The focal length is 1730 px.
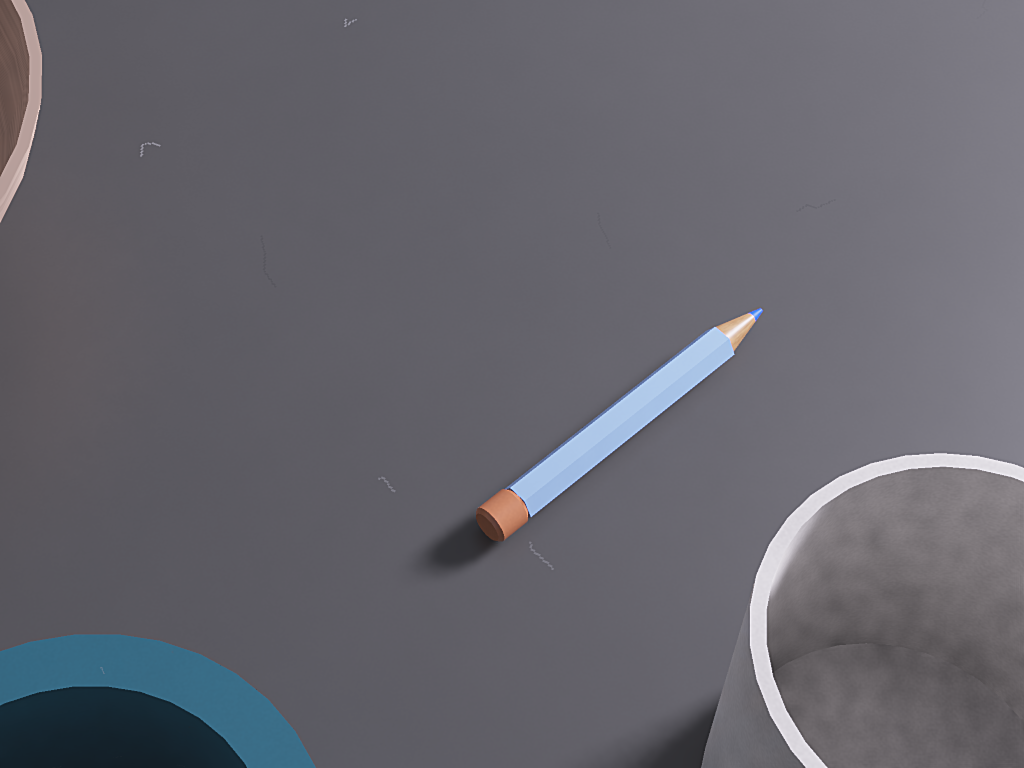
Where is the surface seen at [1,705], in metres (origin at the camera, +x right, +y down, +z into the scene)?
(-0.099, 0.062, 0.335)

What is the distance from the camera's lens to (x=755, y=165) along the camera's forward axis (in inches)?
19.01

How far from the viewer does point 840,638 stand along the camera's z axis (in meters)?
0.392

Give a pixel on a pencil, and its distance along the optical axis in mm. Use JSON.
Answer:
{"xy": [610, 429], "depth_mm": 421}

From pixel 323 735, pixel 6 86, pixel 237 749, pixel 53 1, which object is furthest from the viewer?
pixel 53 1

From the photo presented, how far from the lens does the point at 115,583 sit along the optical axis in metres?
0.404

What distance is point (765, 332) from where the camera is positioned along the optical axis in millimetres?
450

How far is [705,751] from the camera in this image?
0.378m

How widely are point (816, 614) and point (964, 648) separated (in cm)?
3.7

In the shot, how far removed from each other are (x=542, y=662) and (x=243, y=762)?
0.288 ft

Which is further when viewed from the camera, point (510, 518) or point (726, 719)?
point (510, 518)

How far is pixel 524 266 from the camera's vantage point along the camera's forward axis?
18.13 inches

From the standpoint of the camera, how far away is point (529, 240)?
46.5 centimetres

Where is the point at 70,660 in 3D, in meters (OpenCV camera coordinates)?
(-0.087, 0.054, 0.340)

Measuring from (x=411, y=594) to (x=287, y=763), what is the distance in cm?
8.1

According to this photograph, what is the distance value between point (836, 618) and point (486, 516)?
8.4 cm

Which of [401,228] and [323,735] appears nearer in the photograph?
[323,735]

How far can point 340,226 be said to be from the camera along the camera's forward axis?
1.531 ft
